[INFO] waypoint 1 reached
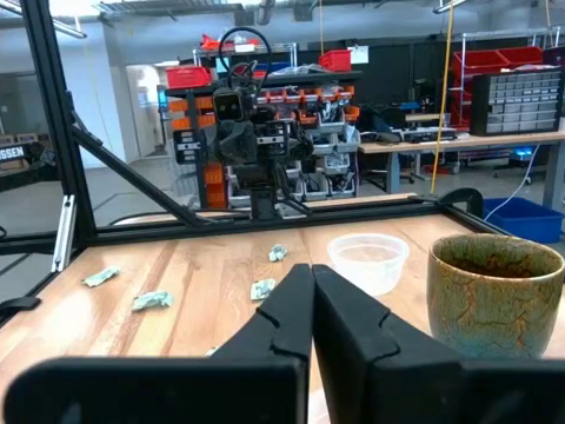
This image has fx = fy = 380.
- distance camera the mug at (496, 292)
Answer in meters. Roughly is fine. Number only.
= 0.3
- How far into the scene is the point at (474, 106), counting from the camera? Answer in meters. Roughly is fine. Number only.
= 2.5
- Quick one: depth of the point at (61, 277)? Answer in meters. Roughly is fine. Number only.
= 0.6
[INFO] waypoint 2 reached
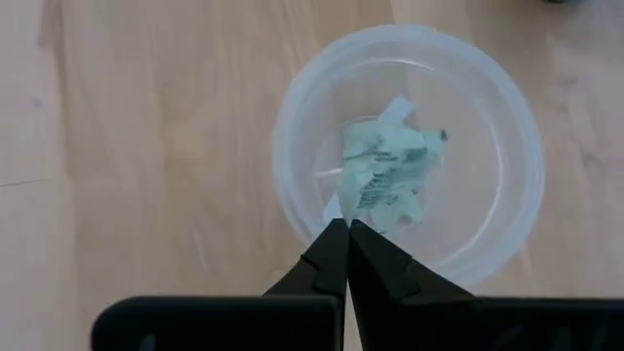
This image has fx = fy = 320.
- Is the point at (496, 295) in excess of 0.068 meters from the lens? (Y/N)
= Y
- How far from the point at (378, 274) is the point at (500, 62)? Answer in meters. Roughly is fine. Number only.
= 0.2
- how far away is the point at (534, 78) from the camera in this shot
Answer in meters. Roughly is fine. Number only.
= 0.2
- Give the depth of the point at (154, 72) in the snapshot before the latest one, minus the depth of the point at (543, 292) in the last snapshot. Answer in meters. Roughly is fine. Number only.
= 4.8
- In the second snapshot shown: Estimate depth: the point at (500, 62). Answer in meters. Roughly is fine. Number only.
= 0.2
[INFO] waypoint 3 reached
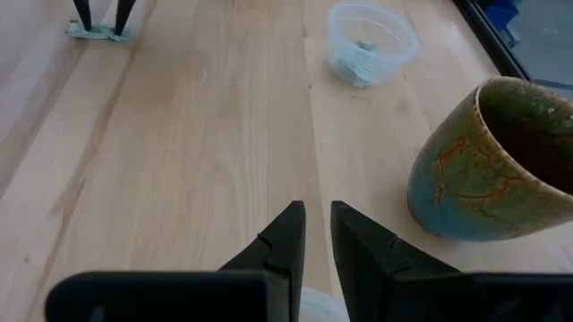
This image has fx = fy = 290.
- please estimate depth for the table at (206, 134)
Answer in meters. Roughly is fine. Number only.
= 0.3
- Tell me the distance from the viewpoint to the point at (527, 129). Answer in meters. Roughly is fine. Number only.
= 0.2
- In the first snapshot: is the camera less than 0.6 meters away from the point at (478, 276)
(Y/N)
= Y
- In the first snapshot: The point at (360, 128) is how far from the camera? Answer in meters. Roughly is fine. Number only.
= 2.7
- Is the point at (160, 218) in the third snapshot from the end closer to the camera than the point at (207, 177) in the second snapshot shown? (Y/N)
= N
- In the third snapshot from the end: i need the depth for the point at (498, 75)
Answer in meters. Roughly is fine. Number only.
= 2.3
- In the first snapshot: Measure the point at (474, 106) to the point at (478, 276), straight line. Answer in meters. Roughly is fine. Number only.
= 2.6
